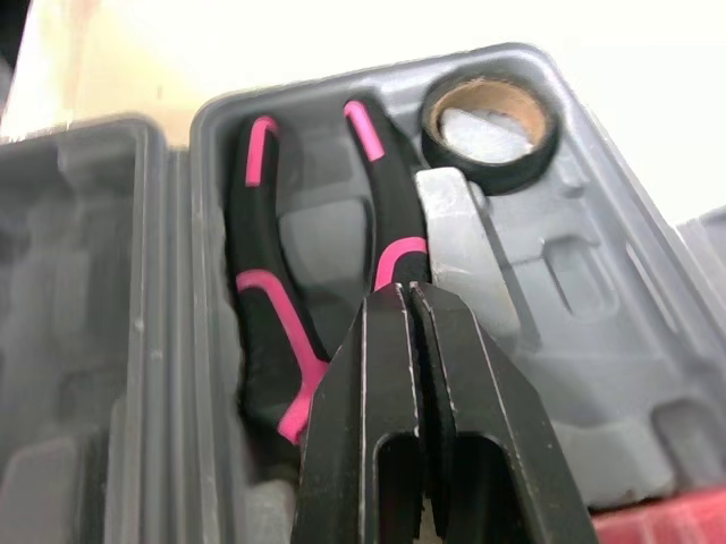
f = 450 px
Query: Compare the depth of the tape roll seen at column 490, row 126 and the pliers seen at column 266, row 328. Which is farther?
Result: the tape roll
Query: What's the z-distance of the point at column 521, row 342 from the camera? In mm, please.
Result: ~106 millimeters
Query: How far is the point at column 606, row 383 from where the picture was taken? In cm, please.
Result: ~10.0 centimeters
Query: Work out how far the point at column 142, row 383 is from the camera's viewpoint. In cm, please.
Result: ~9.8 centimeters
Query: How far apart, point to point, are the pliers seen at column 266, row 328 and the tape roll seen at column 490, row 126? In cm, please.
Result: ~8.9 centimeters
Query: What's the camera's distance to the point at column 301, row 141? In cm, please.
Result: ~14.1 centimeters
